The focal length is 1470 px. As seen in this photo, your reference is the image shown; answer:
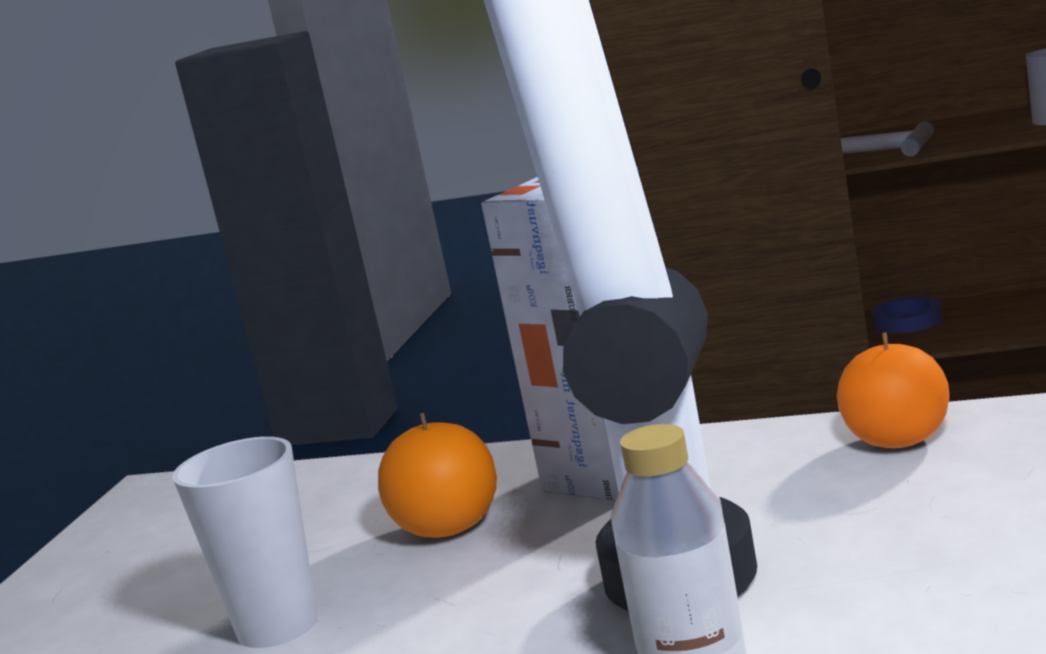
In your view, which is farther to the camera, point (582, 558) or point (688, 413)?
point (582, 558)

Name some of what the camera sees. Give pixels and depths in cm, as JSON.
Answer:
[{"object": "bottle", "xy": [673, 550], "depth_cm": 66.9}]

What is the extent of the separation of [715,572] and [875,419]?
0.24 metres

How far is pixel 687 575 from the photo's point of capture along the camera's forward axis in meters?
0.67

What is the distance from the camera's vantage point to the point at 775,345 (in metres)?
2.24

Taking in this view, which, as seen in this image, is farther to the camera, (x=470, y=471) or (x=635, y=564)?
(x=470, y=471)

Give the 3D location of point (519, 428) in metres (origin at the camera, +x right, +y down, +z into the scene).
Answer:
(-0.008, 0.218, 3.144)

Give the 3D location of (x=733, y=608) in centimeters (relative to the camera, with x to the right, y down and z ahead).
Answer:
(9.9, 13.3, 69.2)

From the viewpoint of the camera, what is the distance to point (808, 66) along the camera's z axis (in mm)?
2099

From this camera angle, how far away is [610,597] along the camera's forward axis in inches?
30.78

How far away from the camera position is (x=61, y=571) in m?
0.98

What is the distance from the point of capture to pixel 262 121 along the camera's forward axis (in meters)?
3.08

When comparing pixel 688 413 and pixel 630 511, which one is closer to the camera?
pixel 630 511

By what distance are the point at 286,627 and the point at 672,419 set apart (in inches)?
9.85

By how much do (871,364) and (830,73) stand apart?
1.29 meters

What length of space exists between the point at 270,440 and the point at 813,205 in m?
1.47

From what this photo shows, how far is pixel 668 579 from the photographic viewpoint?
2.210 ft

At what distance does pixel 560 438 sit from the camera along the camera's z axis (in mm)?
923
